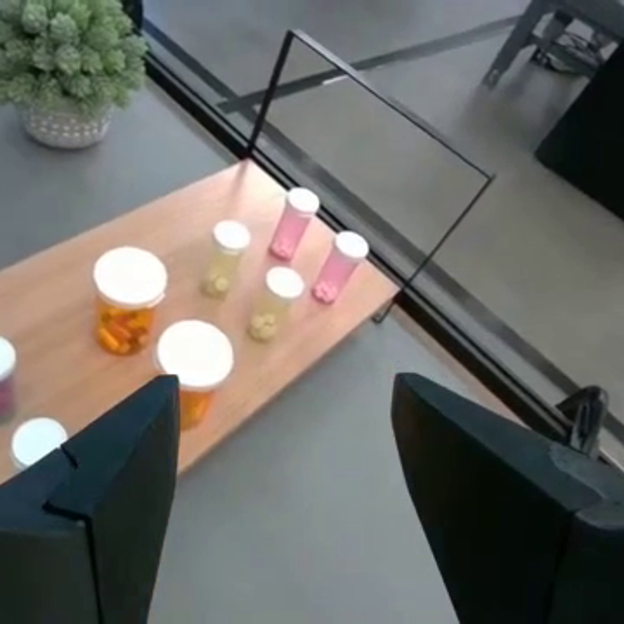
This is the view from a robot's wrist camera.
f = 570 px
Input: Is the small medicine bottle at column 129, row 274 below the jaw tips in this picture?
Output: no
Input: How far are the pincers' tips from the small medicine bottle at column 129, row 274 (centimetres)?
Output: 26 cm
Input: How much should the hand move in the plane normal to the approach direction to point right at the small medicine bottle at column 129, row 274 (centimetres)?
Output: 8 cm to the left, 5 cm down
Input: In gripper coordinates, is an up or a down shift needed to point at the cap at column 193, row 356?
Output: down
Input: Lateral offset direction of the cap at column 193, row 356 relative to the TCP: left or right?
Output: left
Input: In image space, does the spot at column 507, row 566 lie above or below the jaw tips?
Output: below
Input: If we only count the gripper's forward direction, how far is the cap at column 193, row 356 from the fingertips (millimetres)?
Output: 205 mm
